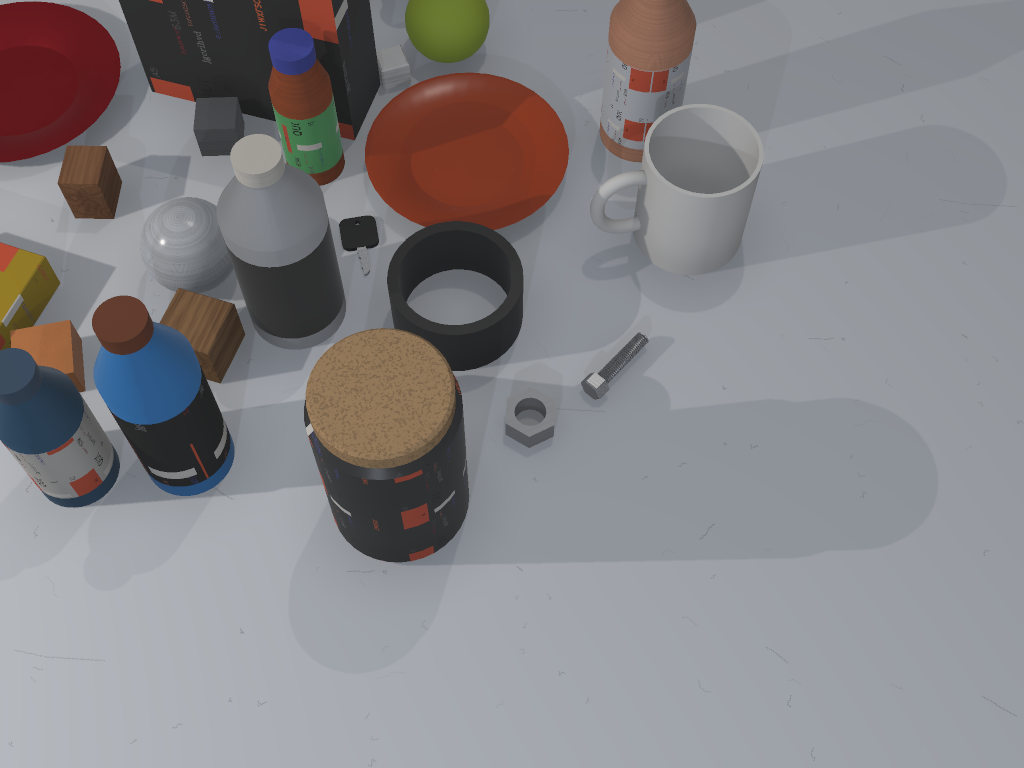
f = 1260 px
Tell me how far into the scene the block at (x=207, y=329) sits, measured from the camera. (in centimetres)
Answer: 83.1 centimetres
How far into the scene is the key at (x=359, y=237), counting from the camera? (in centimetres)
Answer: 91.2 centimetres
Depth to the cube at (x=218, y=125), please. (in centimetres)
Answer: 92.7 centimetres
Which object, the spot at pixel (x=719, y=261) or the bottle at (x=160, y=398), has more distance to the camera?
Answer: the spot at pixel (x=719, y=261)
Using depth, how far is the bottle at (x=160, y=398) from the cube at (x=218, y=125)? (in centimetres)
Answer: 29.3 centimetres
